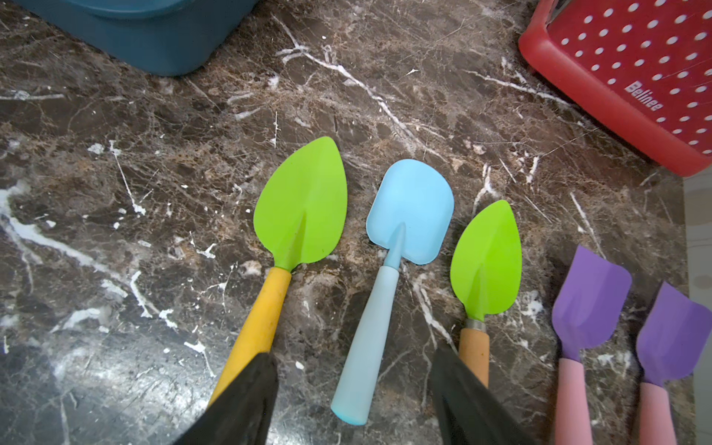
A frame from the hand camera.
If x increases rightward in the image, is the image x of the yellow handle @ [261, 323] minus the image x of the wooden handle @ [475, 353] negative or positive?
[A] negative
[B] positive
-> [A] negative
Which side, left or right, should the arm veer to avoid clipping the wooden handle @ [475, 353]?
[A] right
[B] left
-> [B] left
